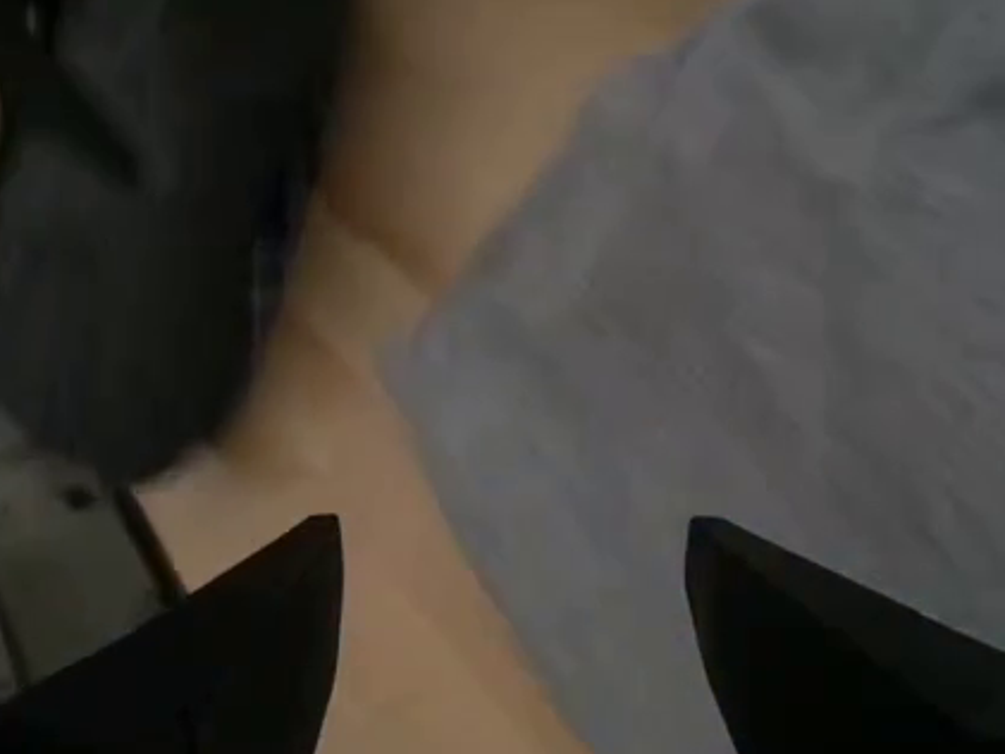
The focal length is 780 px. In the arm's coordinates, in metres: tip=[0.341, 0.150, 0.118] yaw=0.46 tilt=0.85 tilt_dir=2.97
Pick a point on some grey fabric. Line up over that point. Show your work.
Grey fabric: pixel (819, 323)
Going straight down, the gripper lands at: (811, 520)
Gap right in the image ≈ 0.004 m
Gap up in the image ≈ 0.051 m
Image right, in the arm's axes = (cos(yaw), sin(yaw)) = (cos(0.46), sin(0.46)) = (0.896, 0.444)
Image up, in the arm's axes = (-sin(yaw), cos(yaw)) = (-0.444, 0.896)
Move = gap right × image right + gap up × image up = 0.004 × (0.896, 0.444) + 0.051 × (-0.444, 0.896) = (-0.019, 0.047) m
Target = tip + move = (0.341, 0.150) + (-0.019, 0.047) = (0.322, 0.197) m
Distance to move = √((-0.019)² + 0.047²) = 0.051 m
Lined up to begin with (within 0.02 m)? 0.051 ≥ 0.02, so no
